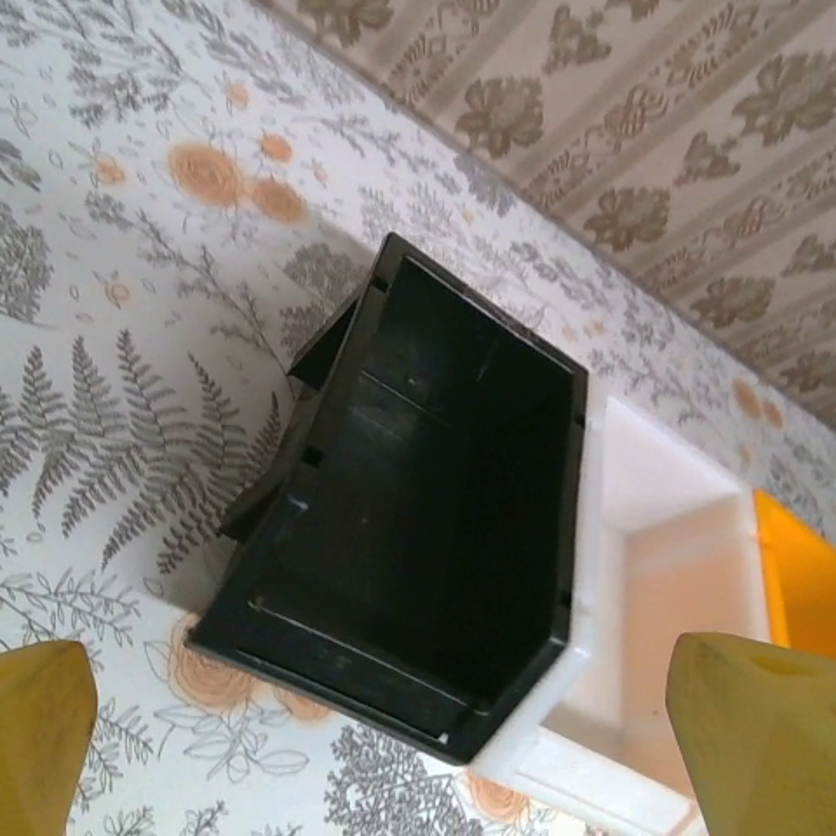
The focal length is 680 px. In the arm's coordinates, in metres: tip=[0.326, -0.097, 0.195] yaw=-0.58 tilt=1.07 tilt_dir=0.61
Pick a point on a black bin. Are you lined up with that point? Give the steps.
Black bin: pixel (394, 591)
Where the gripper would land if lowered straight down: (76, 739)
Error right in the picture ≈ 0.126 m
Error up in the picture ≈ 0.066 m
Picture right, in the arm's axes = (cos(yaw), sin(yaw)) = (cos(-0.58), sin(-0.58)) = (0.836, -0.548)
Picture up, in the arm's axes = (-sin(yaw), cos(yaw)) = (0.548, 0.836)
Move = error right · picture right + error up · picture up = 0.126 · (0.836, -0.548) + 0.066 · (0.548, 0.836) = (0.142, -0.014) m
Target = tip + move = (0.326, -0.097) + (0.142, -0.014) = (0.468, -0.111) m
Distance to move = √(0.142² + (-0.014)²) = 0.143 m
Lined up (within 0.02 m)? 0.143 ≥ 0.02, so no
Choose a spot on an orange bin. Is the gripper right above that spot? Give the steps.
Orange bin: pixel (828, 605)
Where the gripper would land if lowered straight down: (76, 739)
Error right in the picture ≈ 0.371 m
Error up in the picture ≈ 0.074 m
Picture right, in the arm's axes = (cos(yaw), sin(yaw)) = (cos(-0.58), sin(-0.58)) = (0.836, -0.548)
Picture up, in the arm's axes = (-sin(yaw), cos(yaw)) = (0.548, 0.836)
Move = error right · picture right + error up · picture up = 0.371 · (0.836, -0.548) + 0.074 · (0.548, 0.836) = (0.351, -0.141) m
Target = tip + move = (0.326, -0.097) + (0.351, -0.141) = (0.677, -0.238) m
Distance to move = √(0.351² + (-0.141)²) = 0.378 m
Lined up (within 0.02 m)? 0.378 ≥ 0.02, so no
